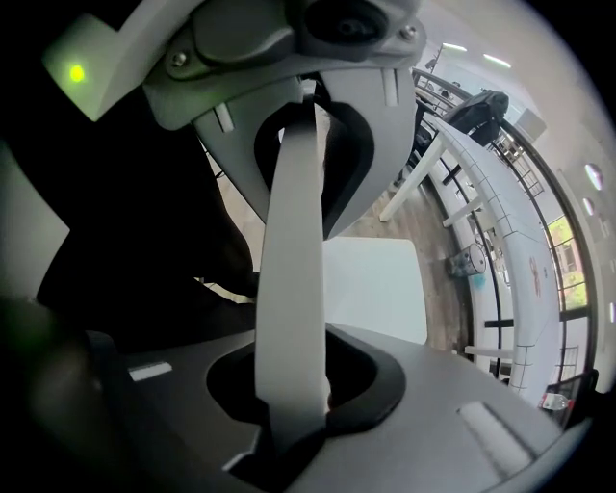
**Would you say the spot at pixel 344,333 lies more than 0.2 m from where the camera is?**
no

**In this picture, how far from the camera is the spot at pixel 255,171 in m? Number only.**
0.061

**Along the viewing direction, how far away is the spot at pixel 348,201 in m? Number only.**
0.076

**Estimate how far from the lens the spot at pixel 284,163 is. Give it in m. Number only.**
0.065

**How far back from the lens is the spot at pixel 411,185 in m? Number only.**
0.644

